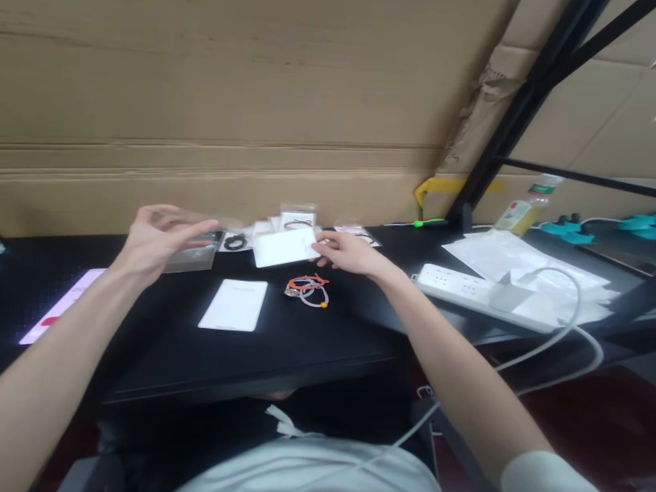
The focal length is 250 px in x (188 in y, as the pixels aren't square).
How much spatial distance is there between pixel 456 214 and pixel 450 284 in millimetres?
336

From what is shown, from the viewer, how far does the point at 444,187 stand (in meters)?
0.610

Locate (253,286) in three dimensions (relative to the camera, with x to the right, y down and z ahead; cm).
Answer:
(-11.7, 8.4, 38.0)

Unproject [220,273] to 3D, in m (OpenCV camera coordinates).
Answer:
(-0.180, 0.061, 0.399)

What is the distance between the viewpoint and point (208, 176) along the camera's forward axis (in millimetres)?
451

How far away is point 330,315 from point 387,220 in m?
0.384

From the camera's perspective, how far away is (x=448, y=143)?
0.555m

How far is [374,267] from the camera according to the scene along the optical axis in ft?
1.060

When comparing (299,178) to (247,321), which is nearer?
(247,321)

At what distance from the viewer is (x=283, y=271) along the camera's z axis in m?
0.424

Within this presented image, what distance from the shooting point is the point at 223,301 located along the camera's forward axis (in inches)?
13.59

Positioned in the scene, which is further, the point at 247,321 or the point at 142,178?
the point at 142,178

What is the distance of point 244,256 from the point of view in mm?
451

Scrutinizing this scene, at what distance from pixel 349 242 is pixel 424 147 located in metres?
0.381

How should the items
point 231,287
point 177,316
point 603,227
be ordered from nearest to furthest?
point 177,316 → point 231,287 → point 603,227

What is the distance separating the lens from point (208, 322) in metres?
0.310

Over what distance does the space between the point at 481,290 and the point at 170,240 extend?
45.5 cm

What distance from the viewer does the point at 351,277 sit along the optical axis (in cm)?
43.1

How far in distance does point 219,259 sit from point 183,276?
0.071m

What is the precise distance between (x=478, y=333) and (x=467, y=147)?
1.534ft

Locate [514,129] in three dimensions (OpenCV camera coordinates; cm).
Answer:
(37.1, -30.8, 52.2)

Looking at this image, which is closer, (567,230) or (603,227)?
(567,230)

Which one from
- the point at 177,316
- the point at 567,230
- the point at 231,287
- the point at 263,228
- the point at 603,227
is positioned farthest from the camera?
the point at 603,227
